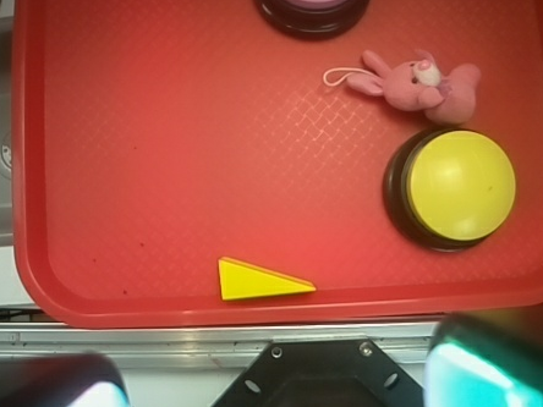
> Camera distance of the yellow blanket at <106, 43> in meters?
I don't see any yellow blanket in this image.
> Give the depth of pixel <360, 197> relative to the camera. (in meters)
Estimated at 0.320 metres.
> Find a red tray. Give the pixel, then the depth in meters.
<132, 177>, 0.327 metres
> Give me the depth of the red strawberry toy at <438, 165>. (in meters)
I can't answer that: there isn't a red strawberry toy in the photo.
